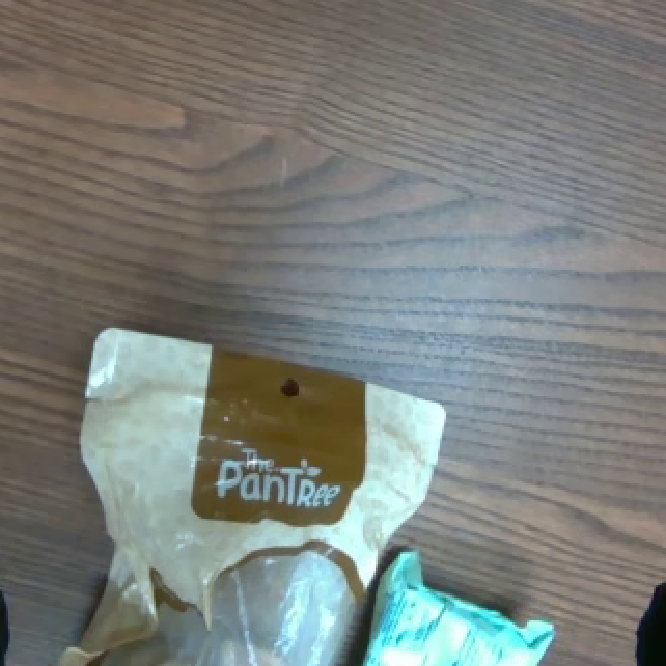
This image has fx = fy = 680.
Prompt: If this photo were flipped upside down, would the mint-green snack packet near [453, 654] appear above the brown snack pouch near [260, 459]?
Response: yes

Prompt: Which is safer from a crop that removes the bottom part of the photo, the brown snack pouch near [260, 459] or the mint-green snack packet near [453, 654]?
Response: the brown snack pouch

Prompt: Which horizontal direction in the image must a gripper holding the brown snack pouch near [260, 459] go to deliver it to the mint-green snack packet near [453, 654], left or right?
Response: right

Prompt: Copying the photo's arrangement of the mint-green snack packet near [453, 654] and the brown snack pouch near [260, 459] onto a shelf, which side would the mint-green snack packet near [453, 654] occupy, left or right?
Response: right

